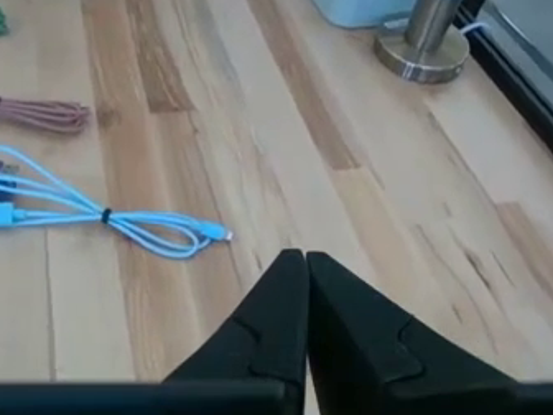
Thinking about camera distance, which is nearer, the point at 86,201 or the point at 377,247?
the point at 86,201

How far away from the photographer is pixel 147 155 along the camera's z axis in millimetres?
419

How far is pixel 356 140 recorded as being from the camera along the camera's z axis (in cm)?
47.3

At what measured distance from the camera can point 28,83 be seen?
444 millimetres

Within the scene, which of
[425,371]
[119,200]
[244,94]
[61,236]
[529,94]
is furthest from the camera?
[529,94]

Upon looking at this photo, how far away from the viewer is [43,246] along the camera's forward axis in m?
0.35

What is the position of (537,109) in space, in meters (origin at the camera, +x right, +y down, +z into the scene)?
(0.252, -0.095, 0.523)

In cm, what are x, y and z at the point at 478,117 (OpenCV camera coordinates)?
(19.5, -8.8, 52.4)

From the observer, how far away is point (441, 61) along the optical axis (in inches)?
21.22

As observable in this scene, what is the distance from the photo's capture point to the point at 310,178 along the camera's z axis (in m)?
0.43

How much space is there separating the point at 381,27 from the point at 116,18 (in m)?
0.28

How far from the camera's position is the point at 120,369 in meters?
0.32

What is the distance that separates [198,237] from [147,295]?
56 mm

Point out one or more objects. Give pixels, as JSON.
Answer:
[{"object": "light blue cable", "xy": [83, 211]}]

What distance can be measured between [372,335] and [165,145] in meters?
0.38

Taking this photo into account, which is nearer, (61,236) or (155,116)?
(61,236)

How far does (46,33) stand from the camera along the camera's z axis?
1.598ft

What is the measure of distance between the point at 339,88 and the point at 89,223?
0.885 ft
